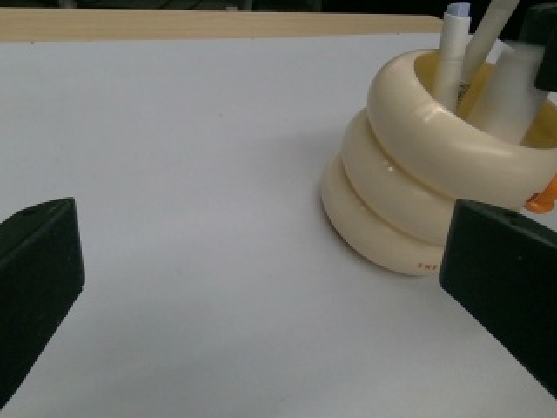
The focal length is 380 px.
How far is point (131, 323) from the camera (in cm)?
17.8
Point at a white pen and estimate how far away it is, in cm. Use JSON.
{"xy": [455, 26], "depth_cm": 19.6}
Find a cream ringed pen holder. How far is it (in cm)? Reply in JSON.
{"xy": [416, 161], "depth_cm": 17.4}
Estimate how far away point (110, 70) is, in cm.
29.8
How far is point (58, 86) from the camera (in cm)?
27.3
